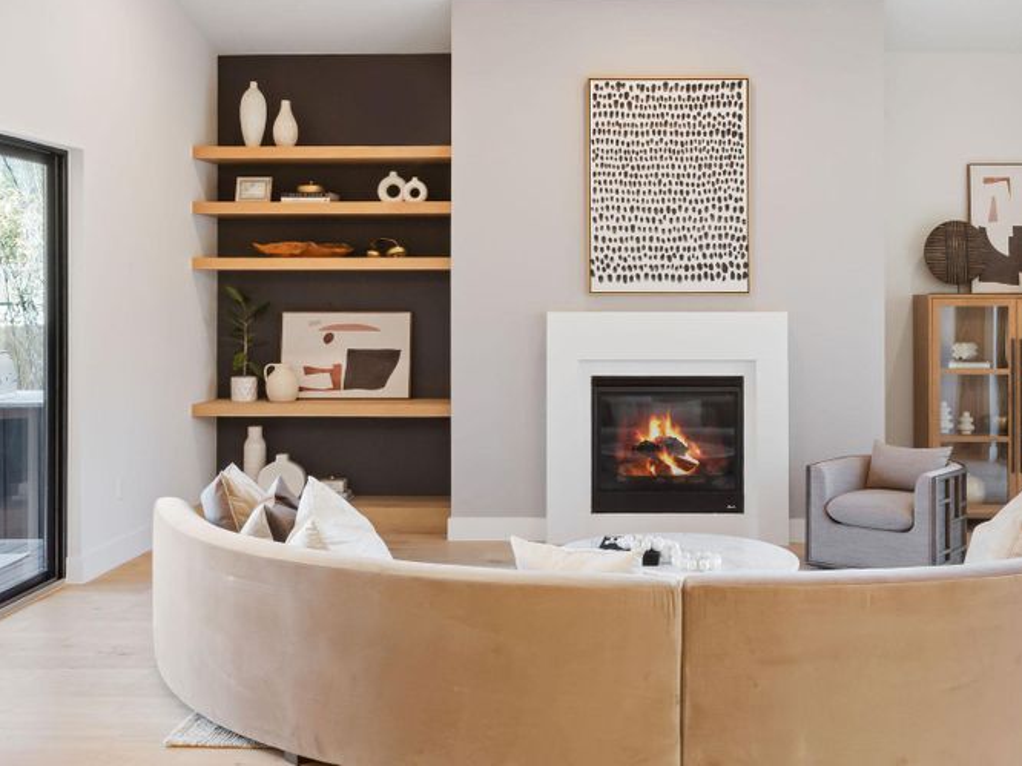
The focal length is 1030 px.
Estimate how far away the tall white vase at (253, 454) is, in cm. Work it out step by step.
Edge pixels: (255, 425), (254, 478)
Physical size ≈ 31.1 cm
Apparent size = sqrt((255 - 254)^2 + (478 - 425)^2) = 53 px
Distance from the camera = focal length * physical size / apparent size = 1030 * 31.1 / 53 = 604.4 cm
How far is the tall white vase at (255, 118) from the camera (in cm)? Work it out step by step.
Edge pixels: (253, 80), (253, 147)
Physical size ≈ 39.1 cm
Apparent size = 147 - 80 = 67 px
Distance from the camera = focal length * physical size / apparent size = 1030 * 39.1 / 67 = 601.1 cm
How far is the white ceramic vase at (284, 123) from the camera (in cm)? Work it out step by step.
Edge pixels: (285, 99), (285, 147)
Physical size ≈ 28.2 cm
Apparent size = 147 - 99 = 48 px
Distance from the camera = focal length * physical size / apparent size = 1030 * 28.2 / 48 = 605.1 cm
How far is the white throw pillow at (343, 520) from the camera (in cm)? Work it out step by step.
Edge pixels: (293, 527), (392, 559)
Physical size ≈ 31.0 cm
Apparent size = sqrt((392 - 293)^2 + (559 - 527)^2) = 104 px
Distance from the camera = focal length * physical size / apparent size = 1030 * 31.0 / 104 = 307.0 cm
